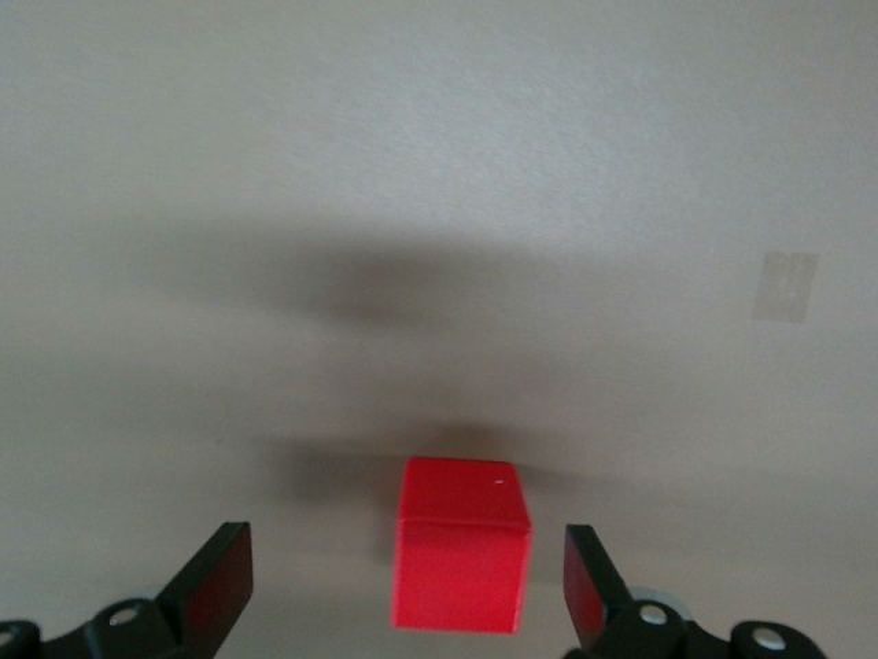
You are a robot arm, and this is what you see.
Tell me the distance from the viewpoint to the red block. Give it in cm. Leave out the unit.
19.6
Let me know whether the red block exceeds 9 centimeters in width. (yes/no)
No.
